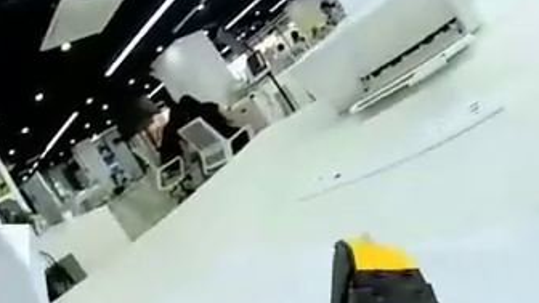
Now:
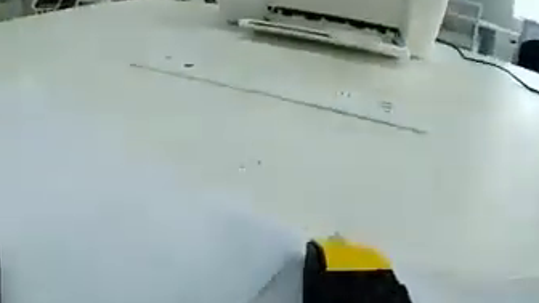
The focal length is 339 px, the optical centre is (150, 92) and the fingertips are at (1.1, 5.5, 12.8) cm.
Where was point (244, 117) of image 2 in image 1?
[392, 192]
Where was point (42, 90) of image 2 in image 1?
[247, 255]
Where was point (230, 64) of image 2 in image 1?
[364, 153]
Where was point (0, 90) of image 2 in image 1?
[215, 270]
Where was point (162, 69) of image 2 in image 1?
[322, 190]
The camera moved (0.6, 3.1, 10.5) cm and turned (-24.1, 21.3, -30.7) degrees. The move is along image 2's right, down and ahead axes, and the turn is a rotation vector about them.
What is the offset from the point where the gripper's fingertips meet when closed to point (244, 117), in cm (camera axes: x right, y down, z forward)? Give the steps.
Same point in image 1: (392, 192)
Lens distortion: too large to triangulate
Depth by eye: about 23.6 cm
Right of the camera: about 6.8 cm
Down from the camera: about 1.8 cm
Offset = (right, down, depth) - fingertips = (6.8, 1.8, 23.6) - (1.1, 5.5, 12.8) = (5.7, -3.7, 10.8) cm
Between the fingers? no
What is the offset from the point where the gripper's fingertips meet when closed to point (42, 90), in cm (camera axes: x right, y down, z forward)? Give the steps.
Same point in image 1: (247, 255)
Lens distortion: too large to triangulate
Depth by eye: about 29.0 cm
Right of the camera: about -9.6 cm
Down from the camera: about -0.2 cm
Offset = (right, down, depth) - fingertips = (-9.6, -0.2, 29.0) - (1.1, 5.5, 12.8) = (-10.7, -5.7, 16.2) cm
Between the fingers? no
